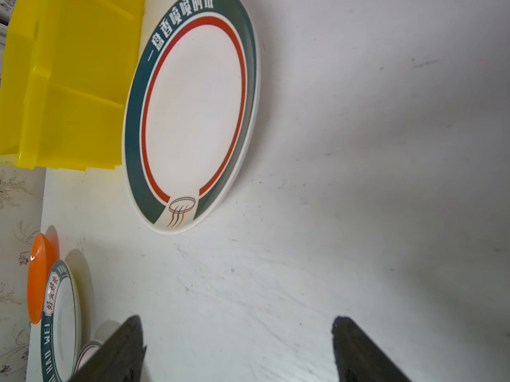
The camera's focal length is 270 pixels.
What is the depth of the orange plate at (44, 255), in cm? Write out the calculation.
Actual size: about 14.8 cm
Opposite edges: (34, 323), (47, 237)
Apparent size = sqrt((47 - 34)^2 + (323 - 237)^2) = 87 px
Distance = focal length * actual size / apparent size = 270 * 14.8 / 87 = 45.9 cm
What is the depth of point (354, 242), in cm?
12.5
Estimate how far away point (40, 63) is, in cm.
23.0
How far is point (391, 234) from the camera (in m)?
0.12
